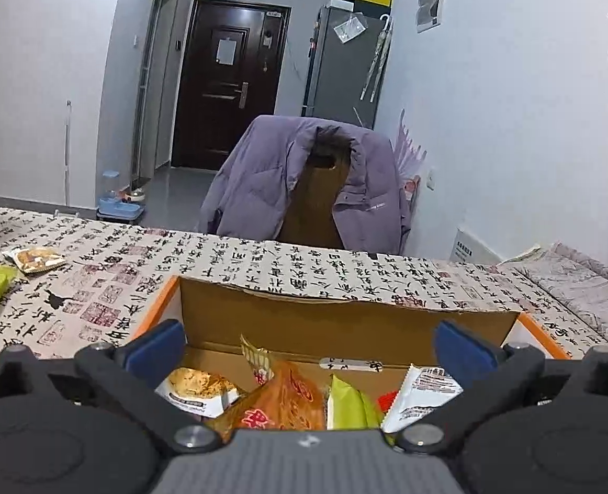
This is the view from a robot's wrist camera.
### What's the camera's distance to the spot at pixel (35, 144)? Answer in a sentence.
The spot at pixel (35, 144) lies at roughly 7.3 feet from the camera.

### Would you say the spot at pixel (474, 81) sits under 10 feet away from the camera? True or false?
true

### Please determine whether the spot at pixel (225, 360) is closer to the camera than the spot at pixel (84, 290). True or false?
true

